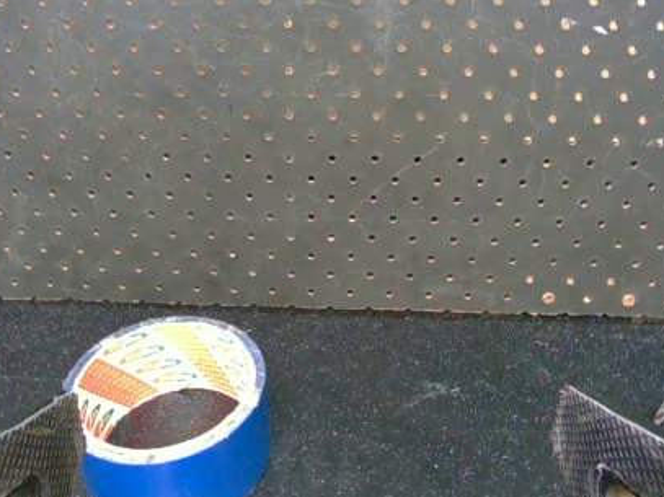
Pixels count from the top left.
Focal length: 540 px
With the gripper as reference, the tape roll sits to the left.
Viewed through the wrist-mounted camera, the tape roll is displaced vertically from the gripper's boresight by 11.4 centimeters down.
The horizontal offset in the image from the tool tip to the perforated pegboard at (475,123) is 8.5 centimeters to the right.
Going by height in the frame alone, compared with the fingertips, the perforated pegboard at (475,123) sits higher.
